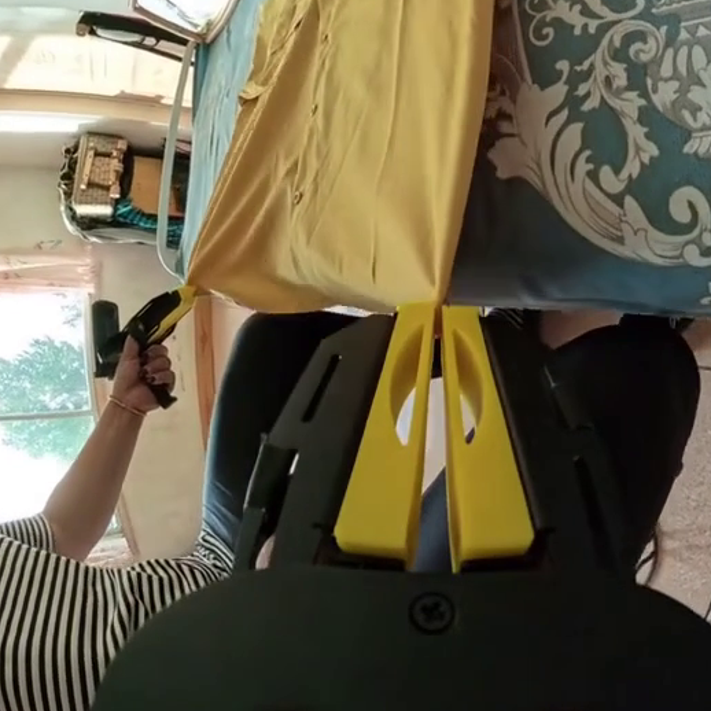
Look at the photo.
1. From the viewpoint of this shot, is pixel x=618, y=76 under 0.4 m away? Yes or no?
yes
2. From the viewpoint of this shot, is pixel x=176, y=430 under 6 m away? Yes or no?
yes
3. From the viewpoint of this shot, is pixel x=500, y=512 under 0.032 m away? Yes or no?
no
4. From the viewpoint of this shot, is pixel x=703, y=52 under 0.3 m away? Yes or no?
yes
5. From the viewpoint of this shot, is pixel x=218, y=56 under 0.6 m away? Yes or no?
no
